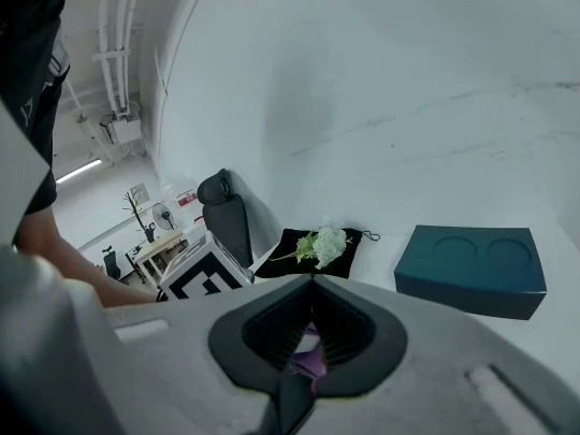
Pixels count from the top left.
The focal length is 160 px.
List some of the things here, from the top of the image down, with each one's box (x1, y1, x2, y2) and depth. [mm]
1. black office chair: [197, 169, 253, 267], 830 mm
2. white artificial flower: [313, 227, 348, 270], 409 mm
3. black drawstring pouch: [256, 229, 377, 278], 368 mm

